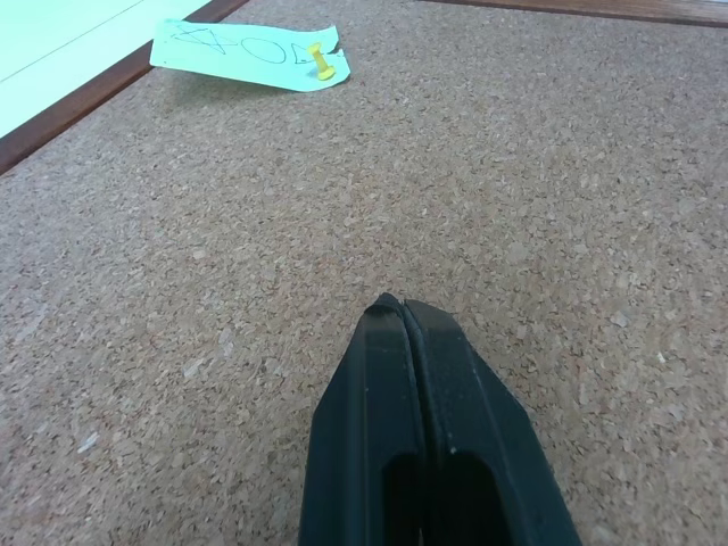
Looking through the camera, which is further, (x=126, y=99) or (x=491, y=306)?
(x=126, y=99)

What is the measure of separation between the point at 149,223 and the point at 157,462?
0.075 m

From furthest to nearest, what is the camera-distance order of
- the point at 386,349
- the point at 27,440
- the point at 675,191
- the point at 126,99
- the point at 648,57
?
the point at 126,99 > the point at 648,57 > the point at 675,191 > the point at 27,440 > the point at 386,349

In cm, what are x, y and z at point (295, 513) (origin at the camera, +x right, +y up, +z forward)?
(-1.3, -4.5, 8.6)

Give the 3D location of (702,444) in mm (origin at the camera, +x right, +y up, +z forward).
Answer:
(66, -32, 86)

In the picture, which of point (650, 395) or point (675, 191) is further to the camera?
point (675, 191)

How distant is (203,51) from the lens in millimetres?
176

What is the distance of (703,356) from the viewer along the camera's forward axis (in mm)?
96

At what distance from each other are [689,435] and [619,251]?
47 millimetres

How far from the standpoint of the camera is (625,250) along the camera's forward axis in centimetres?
11.5

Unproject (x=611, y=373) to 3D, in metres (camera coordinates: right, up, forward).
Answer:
(0.054, -0.020, 0.096)

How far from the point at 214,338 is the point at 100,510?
41 mm

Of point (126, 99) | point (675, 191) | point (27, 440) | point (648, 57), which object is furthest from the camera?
point (126, 99)

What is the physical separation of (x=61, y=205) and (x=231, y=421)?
104 millimetres

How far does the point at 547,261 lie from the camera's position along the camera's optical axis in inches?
4.55

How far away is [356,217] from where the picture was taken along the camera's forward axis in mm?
132

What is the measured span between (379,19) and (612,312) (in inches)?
6.95

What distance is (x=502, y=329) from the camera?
105 millimetres

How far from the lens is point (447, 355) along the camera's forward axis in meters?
0.076

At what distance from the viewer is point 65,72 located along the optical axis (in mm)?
240

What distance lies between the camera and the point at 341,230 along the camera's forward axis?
129mm

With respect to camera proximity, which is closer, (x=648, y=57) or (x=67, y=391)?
(x=67, y=391)

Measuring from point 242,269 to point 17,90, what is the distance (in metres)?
0.204
